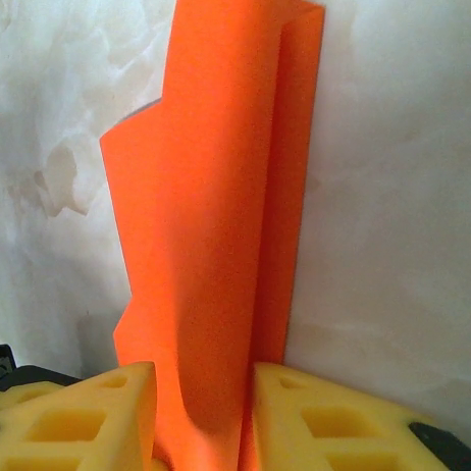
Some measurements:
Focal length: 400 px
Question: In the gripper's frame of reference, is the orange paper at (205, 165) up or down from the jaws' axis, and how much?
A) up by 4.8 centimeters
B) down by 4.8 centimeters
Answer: A)

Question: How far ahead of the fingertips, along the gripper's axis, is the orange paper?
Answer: 1.3 centimeters

